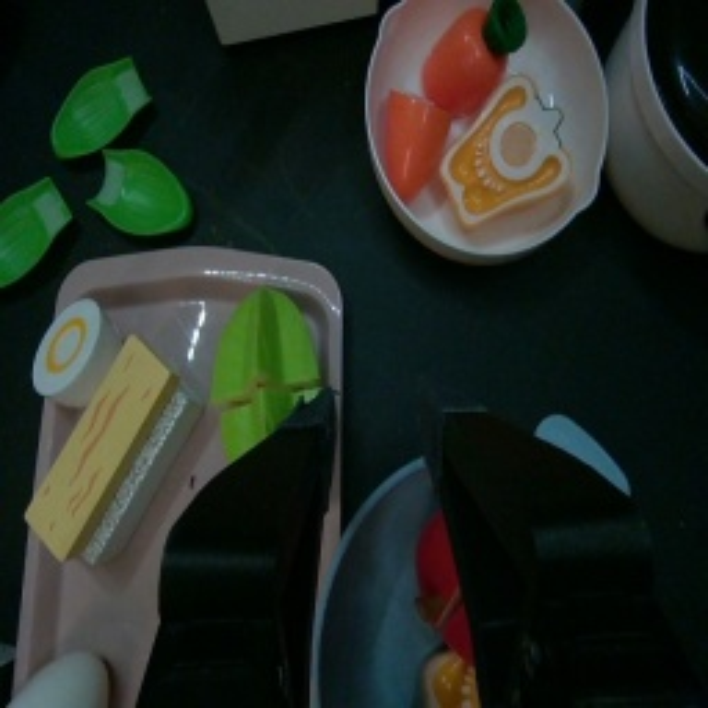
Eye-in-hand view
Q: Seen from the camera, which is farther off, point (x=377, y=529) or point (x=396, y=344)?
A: Point (x=396, y=344).
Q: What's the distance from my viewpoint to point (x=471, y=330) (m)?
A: About 0.221 meters.
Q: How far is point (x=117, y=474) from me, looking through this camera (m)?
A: About 0.197 meters.
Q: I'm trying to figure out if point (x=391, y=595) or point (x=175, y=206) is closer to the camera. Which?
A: Point (x=391, y=595).
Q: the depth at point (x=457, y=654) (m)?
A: About 0.173 meters.
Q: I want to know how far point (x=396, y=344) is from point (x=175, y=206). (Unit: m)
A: About 0.133 meters.
